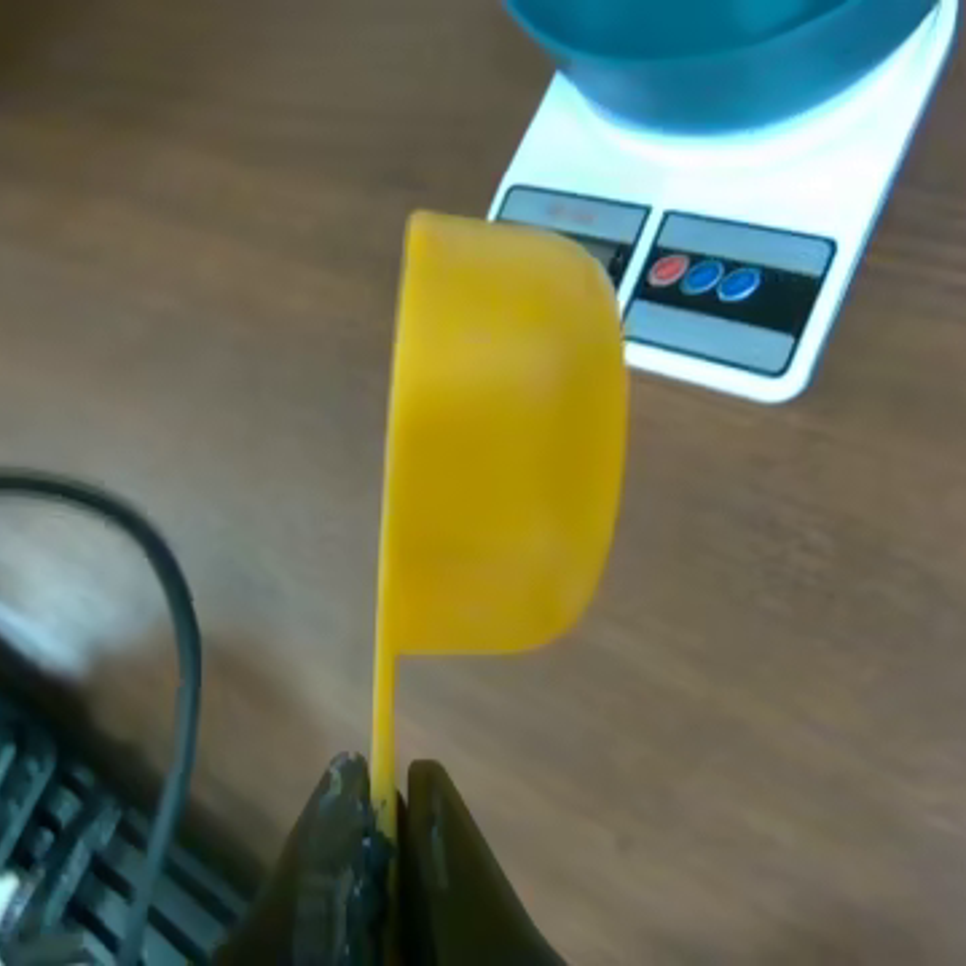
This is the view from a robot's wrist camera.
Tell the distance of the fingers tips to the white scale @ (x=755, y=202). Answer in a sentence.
I estimate 314 mm.
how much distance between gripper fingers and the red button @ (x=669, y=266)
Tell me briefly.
Something like 301 mm.
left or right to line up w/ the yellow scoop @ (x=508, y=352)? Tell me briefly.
From what I can see, right.
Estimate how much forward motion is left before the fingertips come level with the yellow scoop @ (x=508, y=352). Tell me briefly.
Approximately 24 mm.
